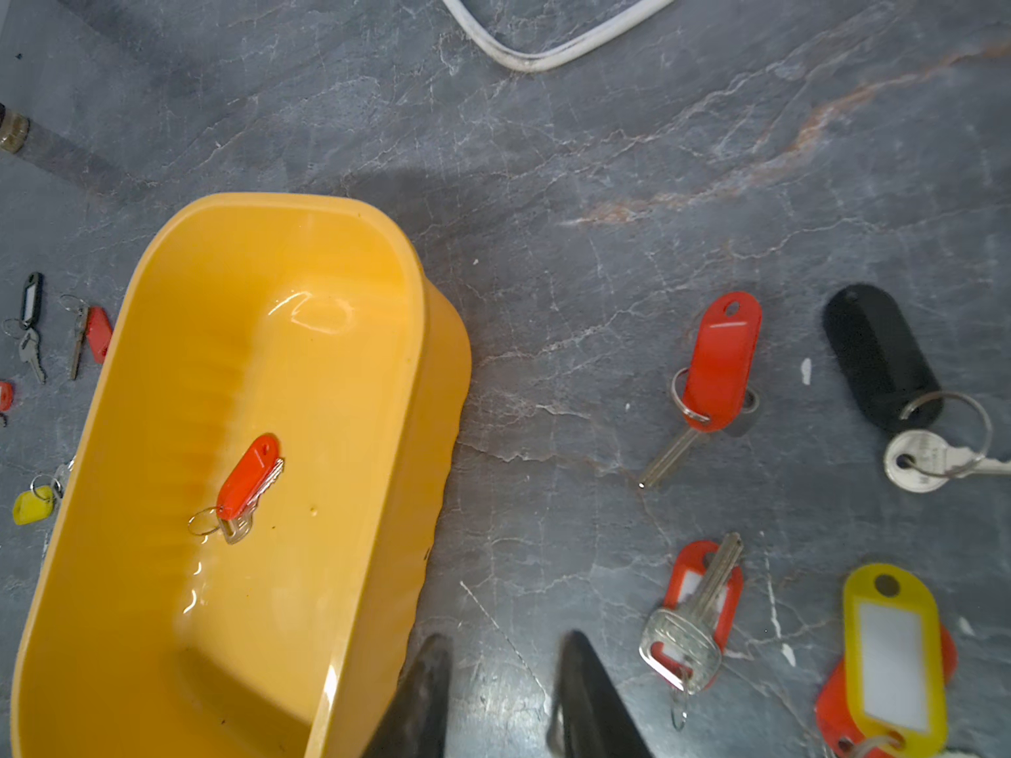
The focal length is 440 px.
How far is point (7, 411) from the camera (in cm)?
35.4
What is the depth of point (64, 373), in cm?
33.3
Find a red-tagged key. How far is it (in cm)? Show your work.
Position in the image: (100, 326)
Endpoints: (99, 306), (99, 363)
Apparent span = 363 − 306 = 57 px
True span ≈ 4.2 cm
Depth = focal length × true span / apparent span = 440 × 4.2 / 57 = 32.4 cm
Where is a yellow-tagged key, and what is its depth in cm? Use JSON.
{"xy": [896, 693], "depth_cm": 12.8}
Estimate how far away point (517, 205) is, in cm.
21.2
